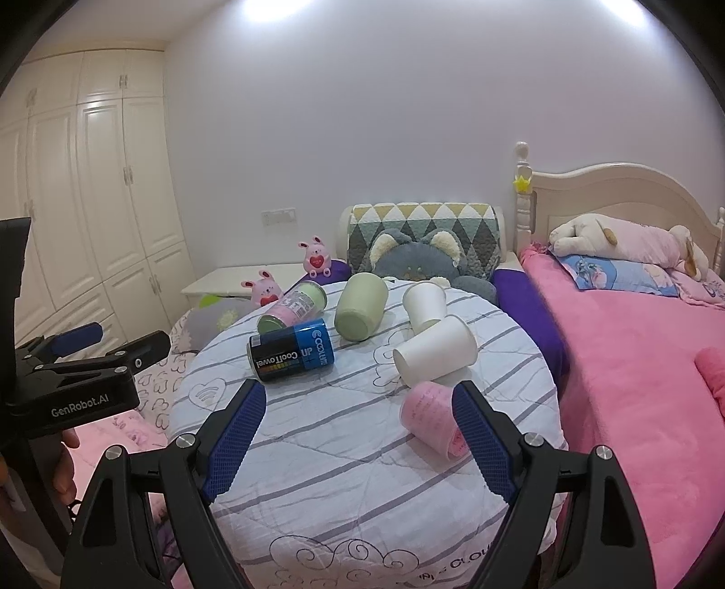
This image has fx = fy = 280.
[request] Using screen coordinates where y increases downward, is the dy needed to move a cursor from the pink cup at pixel (433, 419) to the pink-green can at pixel (292, 308) positive or negative?
1) negative
2) positive
[reply] 1) negative
[request] In top-left-origin pixel coordinates, would checking whether the y of the pink cup at pixel (433, 419) is below the y of the green cup at pixel (361, 306) numerically return true?
1) yes
2) no
[reply] 2) no
[request] To keep a tool well away from the blue-black can at pixel (292, 356), on which side of the pink cup at pixel (433, 419) should it wait, left or right in the image?
1) right
2) left
[reply] 1) right
[request] If the gripper always grabs whichever remaining object is closest to the camera, would it grab the green cup at pixel (361, 306) earlier than the pink cup at pixel (433, 419)?
1) no
2) yes
[reply] 1) no
